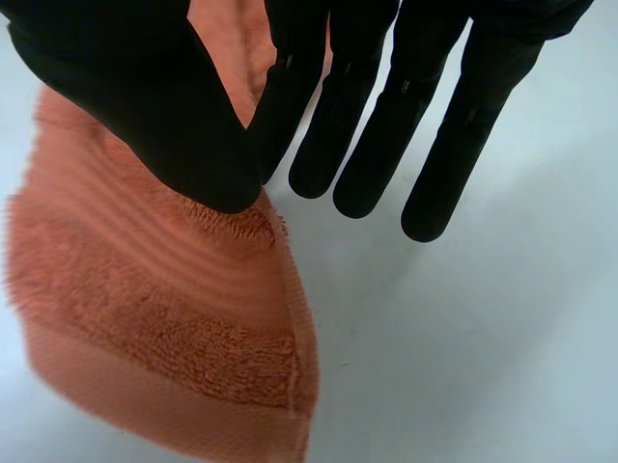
[request] Depth reading at the spot at pixel (365, 282)? (Unit: cm) Return JSON.
[reply] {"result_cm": 17.4}
[request] What's the distance from my viewpoint to the spot at pixel (411, 283)? (Unit: cm) Return JSON.
[reply] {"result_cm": 17.7}
[request] Which is nearer to us in this shot, the spot at pixel (497, 421) or the spot at pixel (547, 304)? Return JSON.
[reply] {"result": "spot at pixel (497, 421)"}
[request] How far is the spot at pixel (365, 282) from the spot at pixel (448, 411)? (Unit: cm) Return JSON.
[reply] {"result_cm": 6.3}
